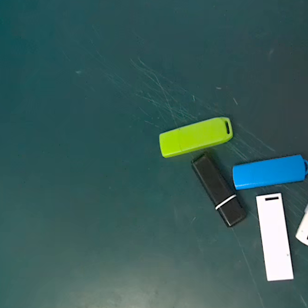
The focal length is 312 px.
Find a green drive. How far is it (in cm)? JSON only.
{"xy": [196, 136], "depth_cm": 24.5}
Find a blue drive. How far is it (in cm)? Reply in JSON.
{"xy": [270, 171], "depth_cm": 22.9}
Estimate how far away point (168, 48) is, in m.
0.274
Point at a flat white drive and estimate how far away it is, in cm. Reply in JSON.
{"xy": [273, 236], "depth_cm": 22.5}
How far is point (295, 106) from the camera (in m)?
0.240
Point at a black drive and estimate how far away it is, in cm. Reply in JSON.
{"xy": [218, 189], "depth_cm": 23.6}
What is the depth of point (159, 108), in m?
0.267
